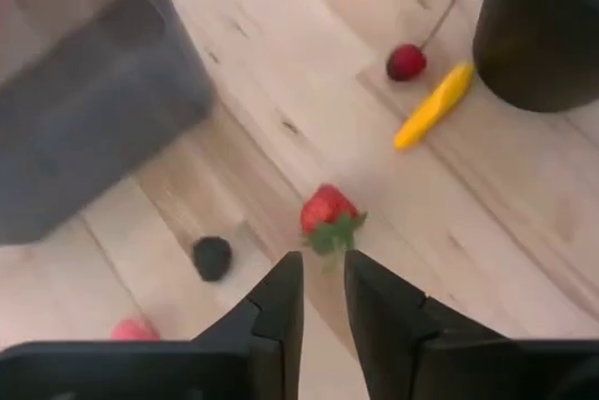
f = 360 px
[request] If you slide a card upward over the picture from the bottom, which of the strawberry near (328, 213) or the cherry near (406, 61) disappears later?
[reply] the cherry
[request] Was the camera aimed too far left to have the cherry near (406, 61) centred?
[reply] yes
